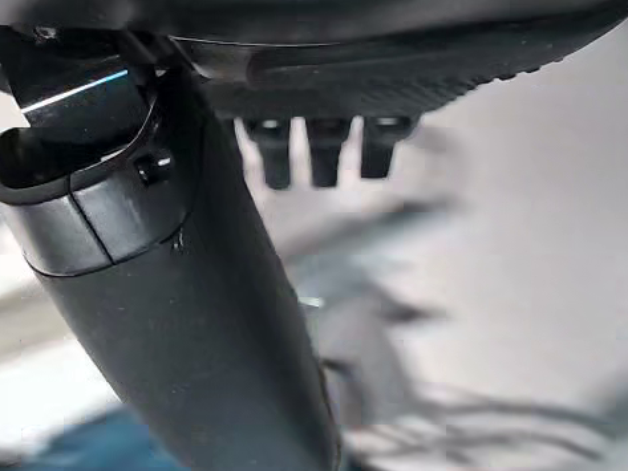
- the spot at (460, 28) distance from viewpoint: 53 mm
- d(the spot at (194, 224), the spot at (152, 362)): 27 mm
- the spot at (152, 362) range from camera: 68 mm
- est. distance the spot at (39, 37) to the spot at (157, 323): 44 mm
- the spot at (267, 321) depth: 77 mm
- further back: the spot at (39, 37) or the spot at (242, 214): the spot at (242, 214)
